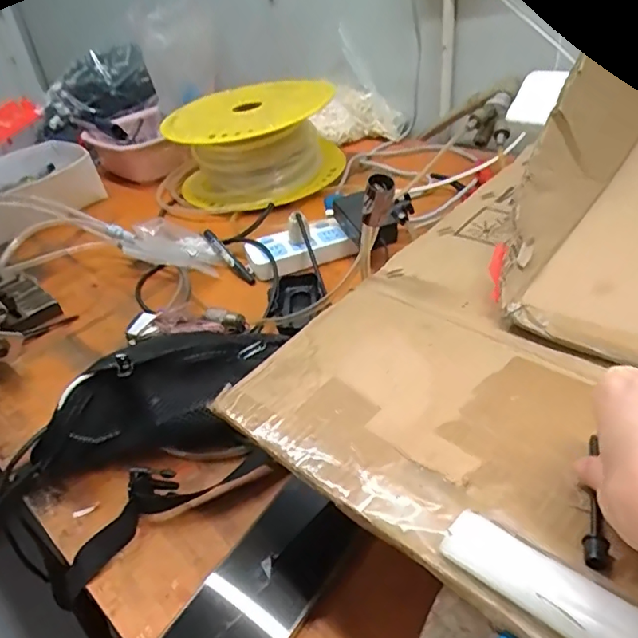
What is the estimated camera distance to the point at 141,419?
0.48 m

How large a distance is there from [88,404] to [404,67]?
88.6cm

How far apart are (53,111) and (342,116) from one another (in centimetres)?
68.3

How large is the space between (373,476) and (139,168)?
950 mm

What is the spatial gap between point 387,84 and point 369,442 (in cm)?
96.0

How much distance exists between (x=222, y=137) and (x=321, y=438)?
2.038 feet

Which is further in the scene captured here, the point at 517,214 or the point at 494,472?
the point at 517,214

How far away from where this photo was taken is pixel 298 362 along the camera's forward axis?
37.8 centimetres

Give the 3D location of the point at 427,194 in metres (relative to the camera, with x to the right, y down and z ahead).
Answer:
(0.175, -0.201, 0.869)

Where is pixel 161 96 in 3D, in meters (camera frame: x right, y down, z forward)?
(-0.337, -0.477, 1.155)

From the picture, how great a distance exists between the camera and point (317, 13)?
4.056 ft

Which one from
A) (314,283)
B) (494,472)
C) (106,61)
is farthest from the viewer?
(106,61)

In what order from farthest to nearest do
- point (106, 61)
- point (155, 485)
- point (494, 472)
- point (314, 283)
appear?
point (106, 61) > point (314, 283) > point (155, 485) > point (494, 472)

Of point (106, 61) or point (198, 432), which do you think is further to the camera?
point (106, 61)

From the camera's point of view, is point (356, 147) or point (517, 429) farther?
point (356, 147)

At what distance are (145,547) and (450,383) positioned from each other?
0.923 feet

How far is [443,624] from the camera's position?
1.023 ft

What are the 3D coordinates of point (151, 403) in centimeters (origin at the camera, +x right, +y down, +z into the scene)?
(-14.8, 7.4, 47.7)

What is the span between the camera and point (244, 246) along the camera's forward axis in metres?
0.75

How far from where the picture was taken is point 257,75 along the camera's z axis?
1.29 m

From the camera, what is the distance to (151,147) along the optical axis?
3.440 ft

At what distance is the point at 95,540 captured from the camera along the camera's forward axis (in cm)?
42.5

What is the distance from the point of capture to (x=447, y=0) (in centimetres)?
93.4
